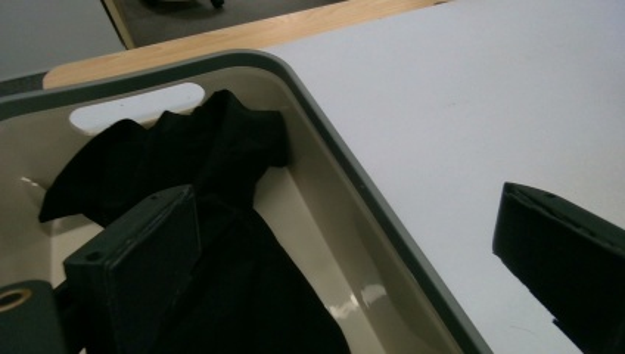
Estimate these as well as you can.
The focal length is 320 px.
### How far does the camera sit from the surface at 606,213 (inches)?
It's 10.2 inches away.

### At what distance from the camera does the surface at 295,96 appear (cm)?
I'd say 20.6 centimetres.

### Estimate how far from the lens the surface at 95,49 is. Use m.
Roughly 1.192 metres from the viewpoint.

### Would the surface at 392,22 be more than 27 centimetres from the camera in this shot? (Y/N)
Y.

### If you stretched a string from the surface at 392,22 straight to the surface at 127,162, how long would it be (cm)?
Best guess: 37.2 centimetres.

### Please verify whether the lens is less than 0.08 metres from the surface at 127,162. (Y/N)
N.

